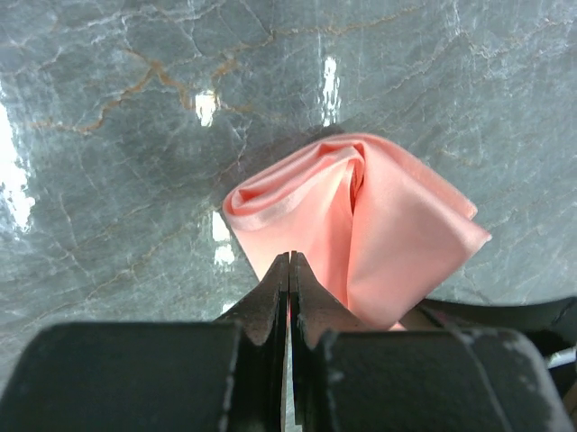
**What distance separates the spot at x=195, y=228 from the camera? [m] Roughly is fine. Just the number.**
0.18

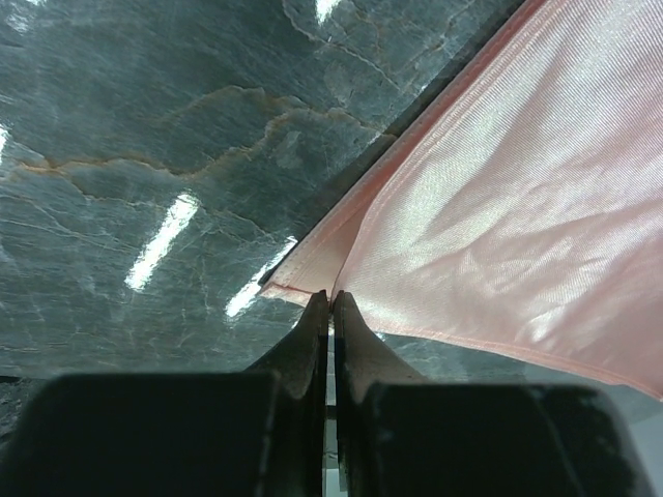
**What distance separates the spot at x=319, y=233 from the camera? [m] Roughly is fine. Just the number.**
0.15

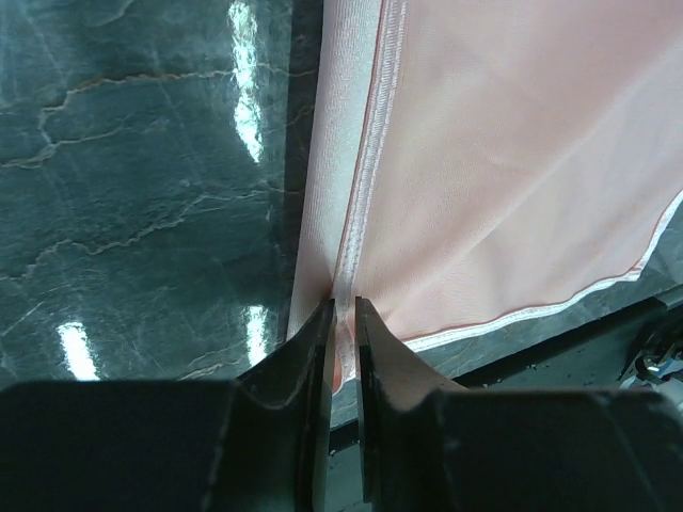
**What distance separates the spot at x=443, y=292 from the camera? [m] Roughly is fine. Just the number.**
0.18

